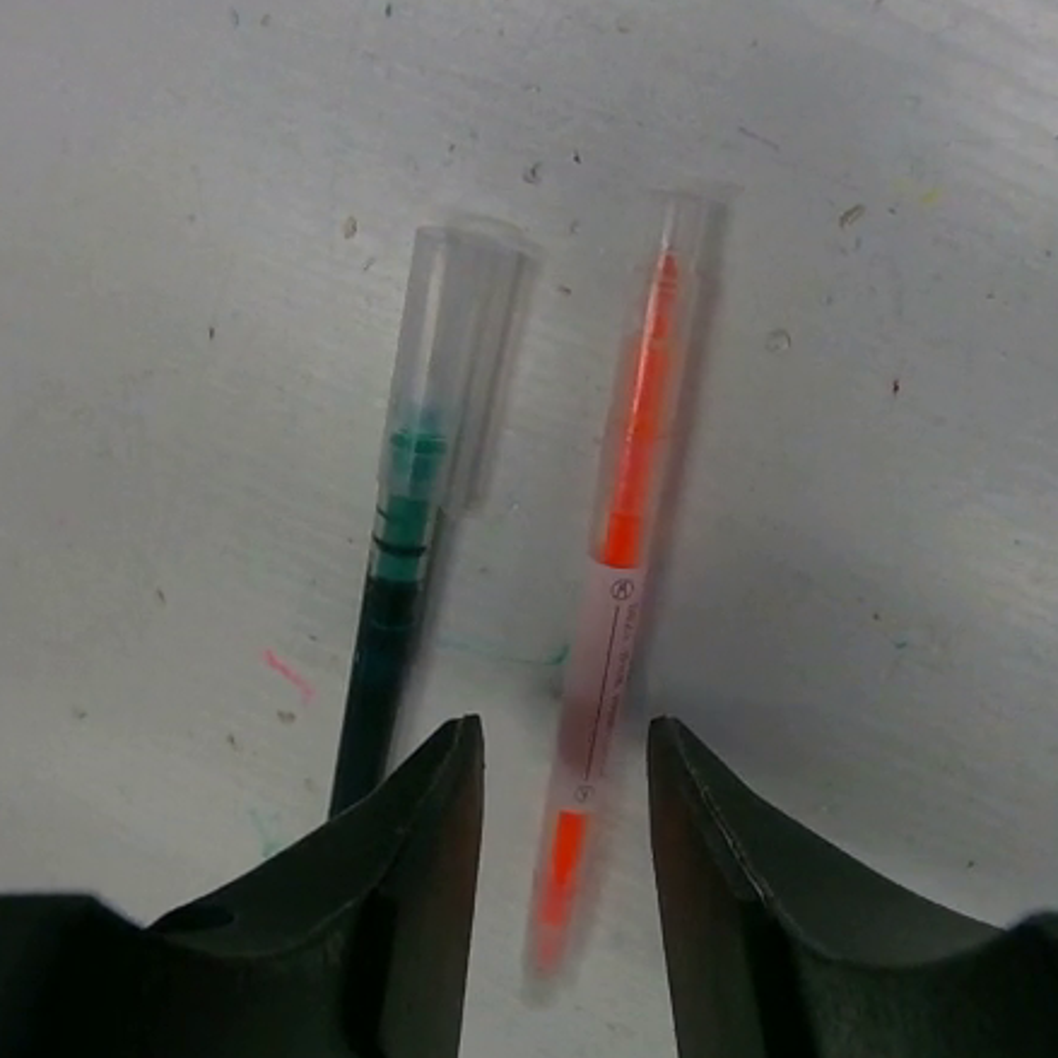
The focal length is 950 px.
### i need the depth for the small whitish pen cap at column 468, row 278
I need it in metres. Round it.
approx. 0.14 metres

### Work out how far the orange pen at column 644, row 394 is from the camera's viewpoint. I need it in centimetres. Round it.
approx. 14 centimetres

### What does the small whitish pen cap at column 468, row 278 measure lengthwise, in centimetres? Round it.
approx. 4 centimetres

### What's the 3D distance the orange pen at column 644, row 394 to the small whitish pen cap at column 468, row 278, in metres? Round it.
approx. 0.03 metres

